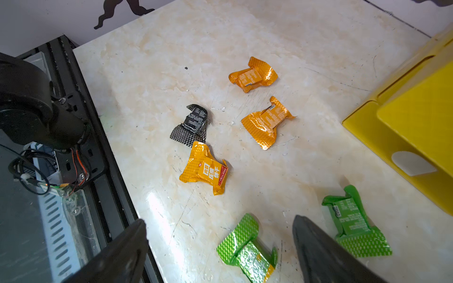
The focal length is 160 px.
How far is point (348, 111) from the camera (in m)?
0.304
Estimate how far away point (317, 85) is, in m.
0.330
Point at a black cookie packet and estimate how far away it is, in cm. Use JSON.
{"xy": [189, 132], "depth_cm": 29.1}
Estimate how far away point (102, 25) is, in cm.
46.6
